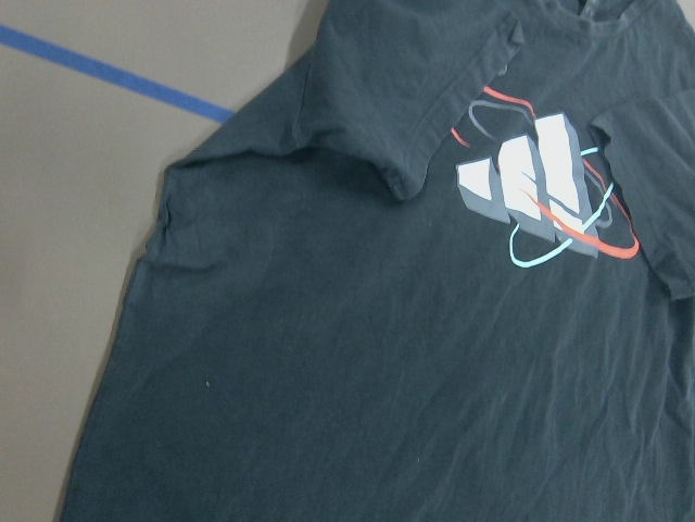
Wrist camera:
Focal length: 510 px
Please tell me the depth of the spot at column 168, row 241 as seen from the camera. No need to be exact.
11 in
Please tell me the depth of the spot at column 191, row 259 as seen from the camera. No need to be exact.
11 in
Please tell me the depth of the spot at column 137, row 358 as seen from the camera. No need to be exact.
11 in
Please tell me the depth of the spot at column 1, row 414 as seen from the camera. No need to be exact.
10 in
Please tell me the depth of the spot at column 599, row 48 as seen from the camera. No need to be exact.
18 in
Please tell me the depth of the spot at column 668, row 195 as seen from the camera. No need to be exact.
19 in
